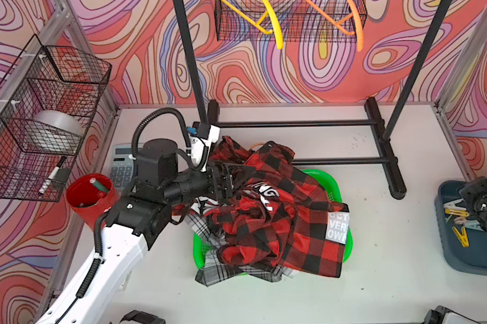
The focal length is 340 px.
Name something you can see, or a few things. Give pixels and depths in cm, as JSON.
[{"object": "grey tape roll", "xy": [60, 131], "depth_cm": 71.4}]
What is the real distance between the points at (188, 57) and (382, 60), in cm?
65.9
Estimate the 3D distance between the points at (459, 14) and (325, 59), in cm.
40.1
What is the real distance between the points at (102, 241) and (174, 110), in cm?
22.6
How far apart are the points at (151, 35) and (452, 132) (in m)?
1.066
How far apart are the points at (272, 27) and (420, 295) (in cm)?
71.9
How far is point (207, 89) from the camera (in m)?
1.216
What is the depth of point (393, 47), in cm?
110.0
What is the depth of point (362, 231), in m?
0.957
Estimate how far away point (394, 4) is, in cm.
99.1
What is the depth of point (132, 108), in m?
1.257
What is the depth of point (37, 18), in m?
0.860
